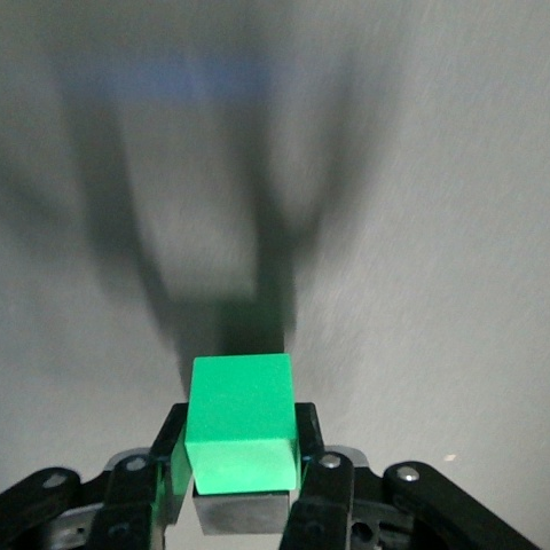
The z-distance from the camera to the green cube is 5.4 in.
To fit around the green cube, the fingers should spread 1.3 in.
